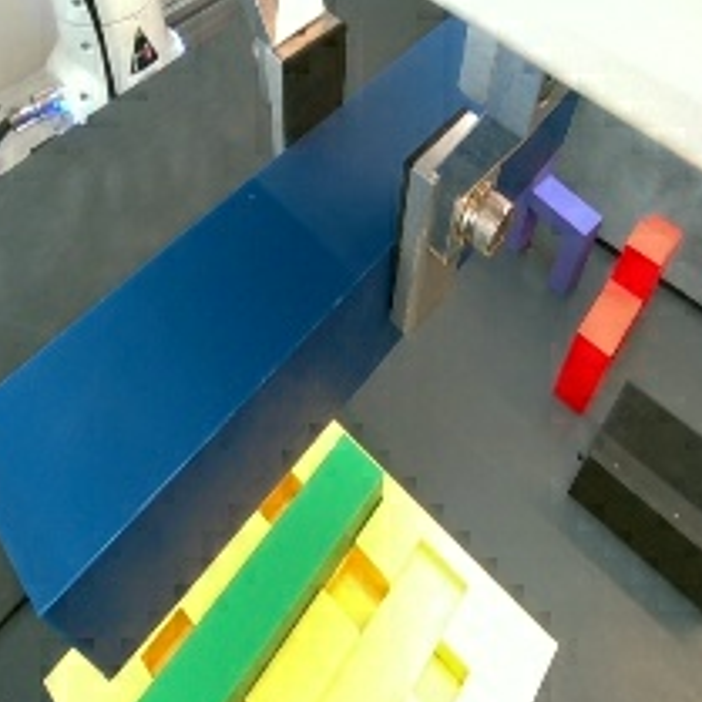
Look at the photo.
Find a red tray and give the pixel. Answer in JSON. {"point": null}
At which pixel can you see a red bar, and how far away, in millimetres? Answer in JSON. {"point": [619, 300], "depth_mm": 461}
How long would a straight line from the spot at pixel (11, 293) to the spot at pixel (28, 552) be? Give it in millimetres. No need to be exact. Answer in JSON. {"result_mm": 345}
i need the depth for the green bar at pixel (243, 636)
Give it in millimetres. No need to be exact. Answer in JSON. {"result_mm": 307}
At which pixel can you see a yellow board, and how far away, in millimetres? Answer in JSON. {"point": [445, 670], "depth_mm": 352}
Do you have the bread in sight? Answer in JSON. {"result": false}
